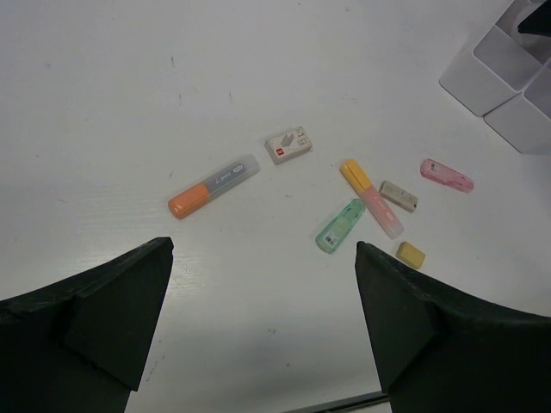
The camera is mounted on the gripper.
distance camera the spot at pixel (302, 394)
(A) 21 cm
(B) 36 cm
(B)

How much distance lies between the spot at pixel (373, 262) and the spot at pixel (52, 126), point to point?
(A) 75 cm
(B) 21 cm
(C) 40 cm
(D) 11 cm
(C)

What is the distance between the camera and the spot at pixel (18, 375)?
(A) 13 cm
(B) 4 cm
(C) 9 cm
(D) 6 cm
(D)

